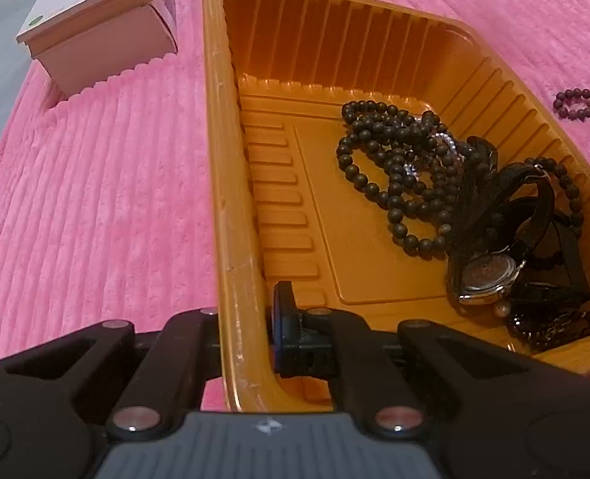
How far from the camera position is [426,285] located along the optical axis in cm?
21.2

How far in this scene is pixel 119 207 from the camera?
0.325m

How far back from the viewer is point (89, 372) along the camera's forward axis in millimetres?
71

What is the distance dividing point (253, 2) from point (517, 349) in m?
0.248

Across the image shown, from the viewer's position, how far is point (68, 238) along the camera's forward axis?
31.8cm

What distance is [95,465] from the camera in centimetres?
5.2

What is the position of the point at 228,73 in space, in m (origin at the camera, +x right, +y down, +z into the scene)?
(-0.027, -0.067, 0.170)

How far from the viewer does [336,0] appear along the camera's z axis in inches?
10.12

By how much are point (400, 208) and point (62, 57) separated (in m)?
0.399

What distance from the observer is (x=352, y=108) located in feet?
0.895

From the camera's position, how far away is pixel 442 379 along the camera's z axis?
2.88 inches

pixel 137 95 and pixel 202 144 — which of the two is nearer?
pixel 202 144

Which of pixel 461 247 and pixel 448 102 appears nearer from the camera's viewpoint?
pixel 461 247

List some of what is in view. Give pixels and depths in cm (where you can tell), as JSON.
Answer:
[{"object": "wristwatch", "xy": [488, 275], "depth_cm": 20.0}, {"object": "black bead necklace", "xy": [393, 167]}, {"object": "orange plastic tray", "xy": [232, 137], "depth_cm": 14.9}, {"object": "pink box", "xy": [102, 32], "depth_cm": 40.0}]

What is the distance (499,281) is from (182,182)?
0.234 metres

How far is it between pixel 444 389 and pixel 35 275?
1.060ft

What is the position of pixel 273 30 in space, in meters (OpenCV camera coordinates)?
(-0.013, -0.133, 0.261)

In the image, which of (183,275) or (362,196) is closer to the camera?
(362,196)
